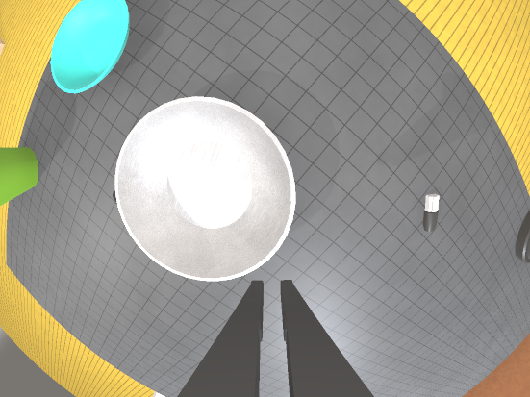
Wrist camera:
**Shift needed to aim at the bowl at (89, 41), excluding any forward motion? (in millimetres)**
That's 177 mm left and 180 mm up.

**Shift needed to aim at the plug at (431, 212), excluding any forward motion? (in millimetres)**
That's 148 mm right and 10 mm up.

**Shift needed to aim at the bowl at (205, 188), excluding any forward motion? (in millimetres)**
That's 54 mm left and 32 mm up.

